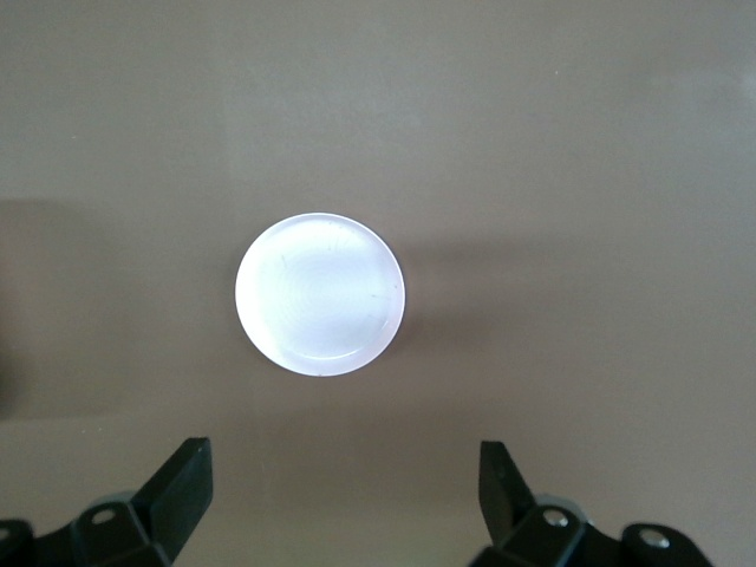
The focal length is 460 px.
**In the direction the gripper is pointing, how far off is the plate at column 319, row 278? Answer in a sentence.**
In the pointing direction, the distance still to close between the jaws and the plate at column 319, row 278 is 35.7 centimetres.

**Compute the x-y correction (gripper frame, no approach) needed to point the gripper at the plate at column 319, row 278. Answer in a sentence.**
To face the plate at column 319, row 278 head-on, the hand should translate 5.5 centimetres to the left and 2.7 centimetres up.

